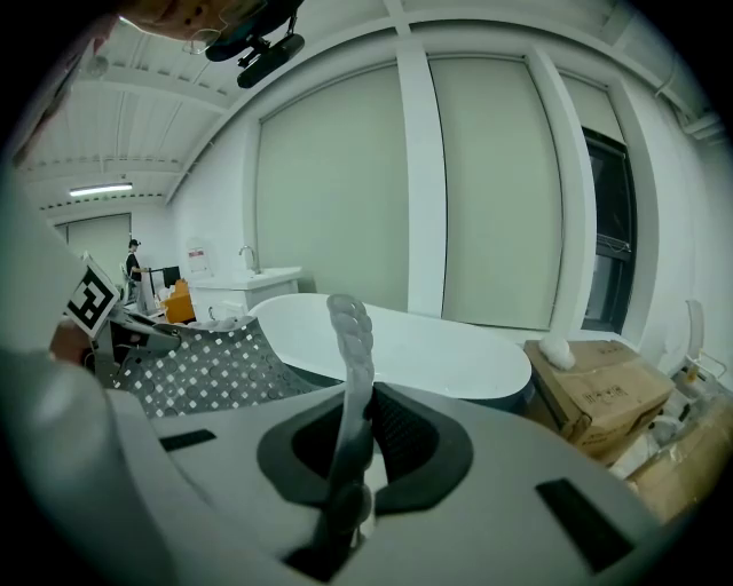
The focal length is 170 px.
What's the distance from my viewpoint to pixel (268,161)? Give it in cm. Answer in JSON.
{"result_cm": 135.7}
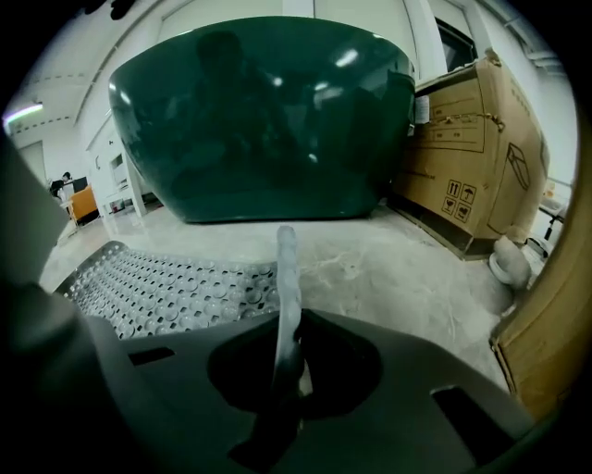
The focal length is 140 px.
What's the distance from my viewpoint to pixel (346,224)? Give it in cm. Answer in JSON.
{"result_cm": 40.2}
